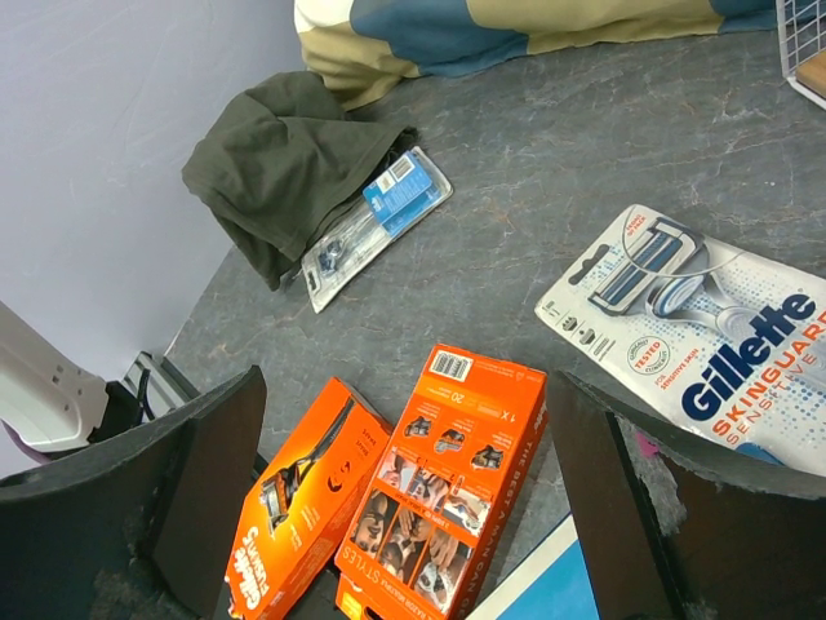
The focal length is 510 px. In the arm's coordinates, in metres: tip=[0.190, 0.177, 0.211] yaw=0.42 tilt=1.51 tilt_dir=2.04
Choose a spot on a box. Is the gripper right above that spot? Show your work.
Box: at (414, 556)
Spot straight below the gripper: (620, 516)
Error right in the picture ≈ -0.123 m
Error up in the picture ≈ -0.011 m
Picture right, in the arm's axes = (cos(yaw), sin(yaw)) = (cos(0.42), sin(0.42)) = (0.913, 0.408)
Picture up, in the arm's axes = (-sin(yaw), cos(yaw)) = (-0.408, 0.913)
Move = error right × picture right + error up × picture up = -0.123 × (0.913, 0.408) + (-0.011) × (-0.408, 0.913) = (-0.108, -0.060) m
Target = tip + move = (0.190, 0.177) + (-0.108, -0.060) = (0.082, 0.117) m
Distance to move = √((-0.108)² + (-0.060)²) = 0.124 m
Lined up (within 0.02 m)? 0.124 ≥ 0.02, so no
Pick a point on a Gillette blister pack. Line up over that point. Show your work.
Gillette blister pack: at (706, 326)
Spot straight below the gripper: (620, 516)
Error right in the picture ≈ 0.077 m
Error up in the picture ≈ 0.083 m
Picture right, in the arm's axes = (cos(yaw), sin(yaw)) = (cos(0.42), sin(0.42)) = (0.913, 0.408)
Picture up, in the arm's axes = (-sin(yaw), cos(yaw)) = (-0.408, 0.913)
Move = error right × picture right + error up × picture up = 0.077 × (0.913, 0.408) + 0.083 × (-0.408, 0.913) = (0.036, 0.107) m
Target = tip + move = (0.190, 0.177) + (0.036, 0.107) = (0.226, 0.284) m
Distance to move = √(0.036² + 0.107²) = 0.113 m
Lined up before the move (within 0.02 m)? 0.113 ≥ 0.02, so no
